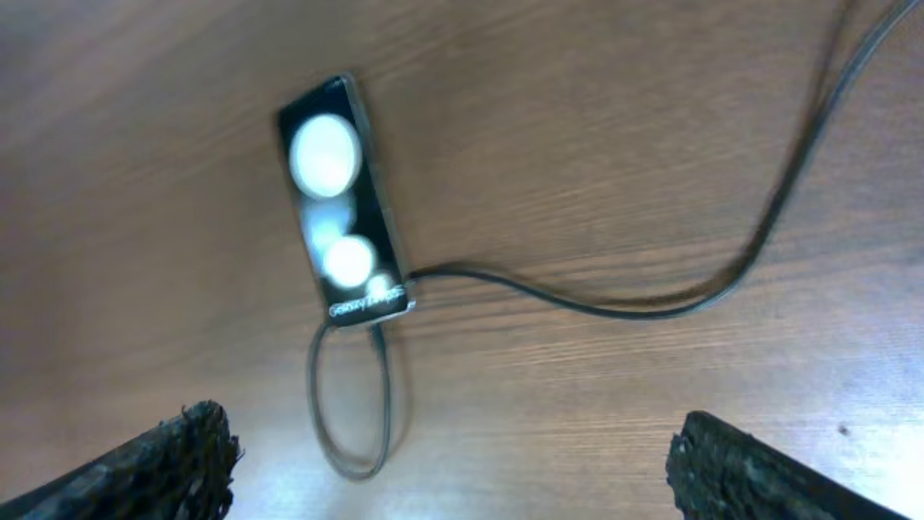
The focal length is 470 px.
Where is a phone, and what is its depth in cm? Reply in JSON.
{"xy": [325, 132], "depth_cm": 32.1}
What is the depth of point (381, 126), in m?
0.313
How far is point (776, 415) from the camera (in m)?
0.236
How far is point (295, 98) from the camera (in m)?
0.341
